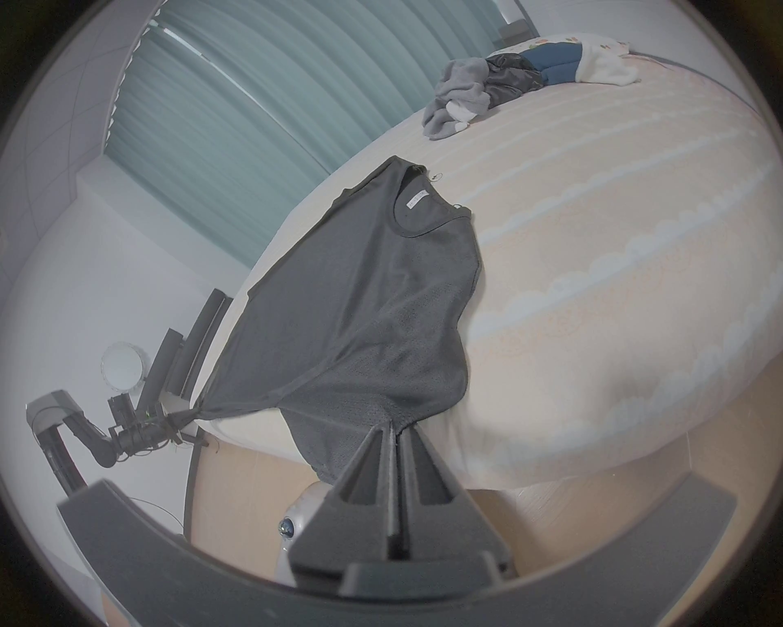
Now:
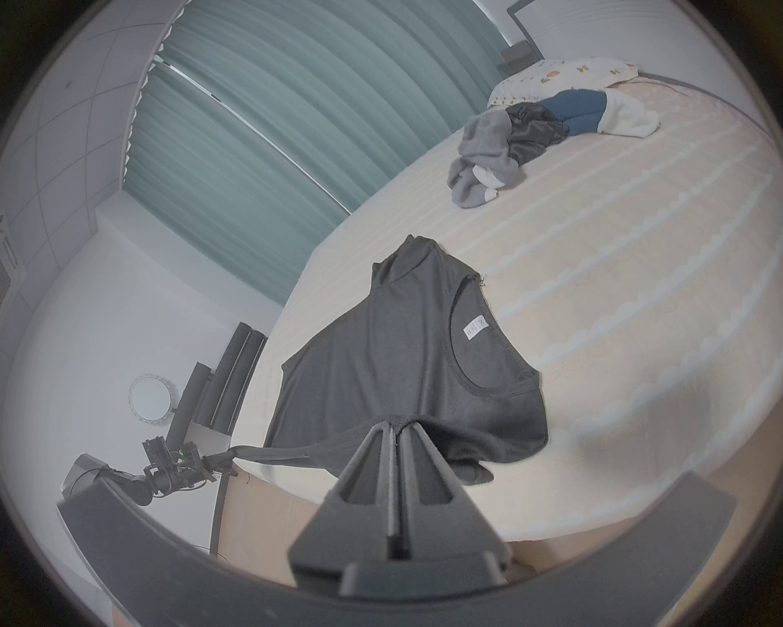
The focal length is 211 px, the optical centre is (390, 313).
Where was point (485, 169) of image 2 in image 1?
[457, 104]
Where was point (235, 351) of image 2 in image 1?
[208, 317]
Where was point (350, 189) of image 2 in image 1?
[333, 152]
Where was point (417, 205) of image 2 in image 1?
[392, 150]
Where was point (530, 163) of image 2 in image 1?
[505, 104]
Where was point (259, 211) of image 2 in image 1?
[238, 172]
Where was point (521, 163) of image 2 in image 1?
[496, 102]
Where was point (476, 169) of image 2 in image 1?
[449, 105]
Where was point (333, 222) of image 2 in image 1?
[314, 182]
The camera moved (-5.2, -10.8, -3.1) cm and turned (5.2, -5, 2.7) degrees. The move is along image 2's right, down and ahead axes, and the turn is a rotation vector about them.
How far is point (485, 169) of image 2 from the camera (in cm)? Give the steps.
In image 1: (457, 104)
Lens distortion: too large to triangulate
Estimated depth ≈ 36.8 cm
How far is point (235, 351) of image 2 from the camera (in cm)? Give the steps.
In image 1: (208, 317)
Lens distortion: too large to triangulate
Estimated depth ≈ 198.3 cm
